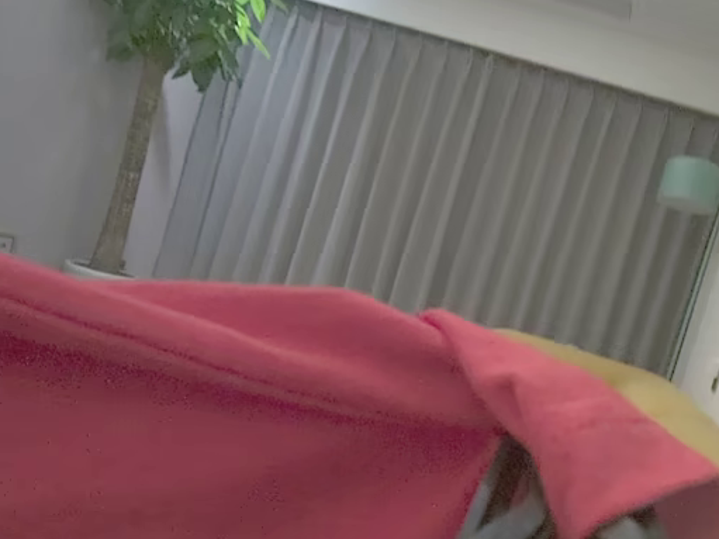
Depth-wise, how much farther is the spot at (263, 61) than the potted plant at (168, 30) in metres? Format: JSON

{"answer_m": 0.76}

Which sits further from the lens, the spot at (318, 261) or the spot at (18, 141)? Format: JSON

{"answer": "spot at (318, 261)"}

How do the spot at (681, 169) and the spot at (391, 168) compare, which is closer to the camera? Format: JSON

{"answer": "spot at (681, 169)"}

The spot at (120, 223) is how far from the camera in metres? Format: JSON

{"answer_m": 3.81}

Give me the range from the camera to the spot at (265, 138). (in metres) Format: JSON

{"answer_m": 4.36}

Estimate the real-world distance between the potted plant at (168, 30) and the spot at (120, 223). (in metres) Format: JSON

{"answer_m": 0.92}

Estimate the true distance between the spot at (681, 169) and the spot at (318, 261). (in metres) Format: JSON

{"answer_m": 2.07}

